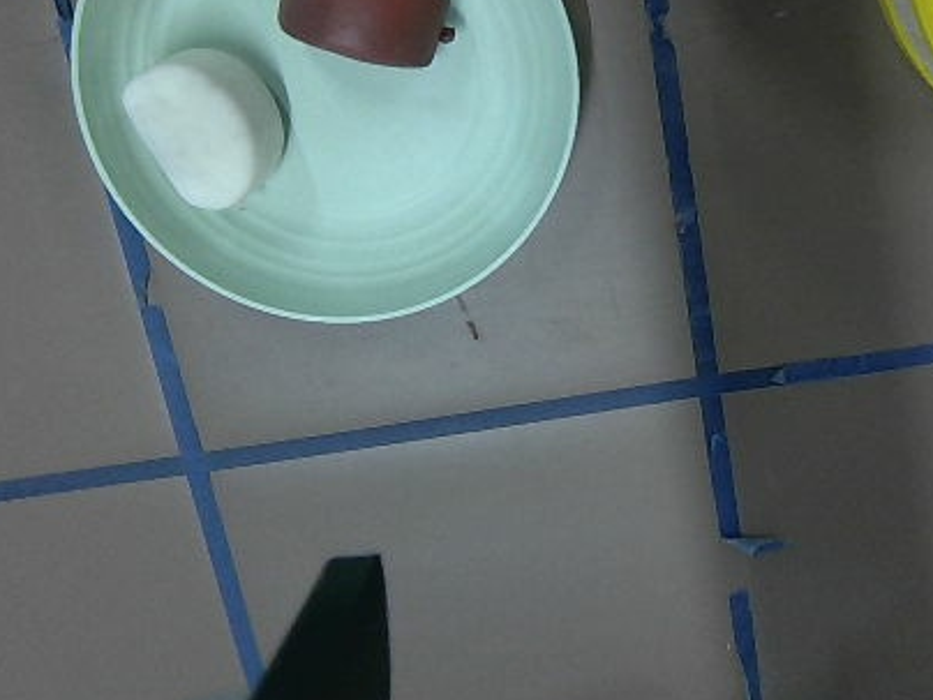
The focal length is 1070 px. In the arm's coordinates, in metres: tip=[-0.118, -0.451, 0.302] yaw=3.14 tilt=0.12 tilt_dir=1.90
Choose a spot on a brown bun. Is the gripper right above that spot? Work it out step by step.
Brown bun: at (363, 8)
Spot straight below the gripper: (625, 163)
Error right in the picture ≈ -0.098 m
Error up in the picture ≈ 0.072 m
Picture right, in the arm's axes = (cos(yaw), sin(yaw)) = (cos(3.14), sin(3.14)) = (-1.000, 0.002)
Picture up, in the arm's axes = (-sin(yaw), cos(yaw)) = (-0.002, -1.000)
Move = error right × picture right + error up × picture up = -0.098 × (-1.000, 0.002) + 0.072 × (-0.002, -1.000) = (0.098, -0.072) m
Goal = tip + move = (-0.118, -0.451) + (0.098, -0.072) = (-0.020, -0.523) m
Length of the move = √(0.098² + (-0.072)²) = 0.122 m
Lined up (within 0.02 m)? 0.122 ≥ 0.02, so no
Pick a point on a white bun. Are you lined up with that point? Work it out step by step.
White bun: at (204, 128)
Spot straight below the gripper: (625, 163)
Error right in the picture ≈ -0.163 m
Error up in the picture ≈ 0.028 m
Picture right, in the arm's axes = (cos(yaw), sin(yaw)) = (cos(3.14), sin(3.14)) = (-1.000, 0.002)
Picture up, in the arm's axes = (-sin(yaw), cos(yaw)) = (-0.002, -1.000)
Move = error right × picture right + error up × picture up = -0.163 × (-1.000, 0.002) + 0.028 × (-0.002, -1.000) = (0.163, -0.028) m
Goal = tip + move = (-0.118, -0.451) + (0.163, -0.028) = (0.045, -0.479) m
Length of the move = √(0.163² + (-0.028)²) = 0.165 m
Lined up (within 0.02 m)? 0.165 ≥ 0.02, so no
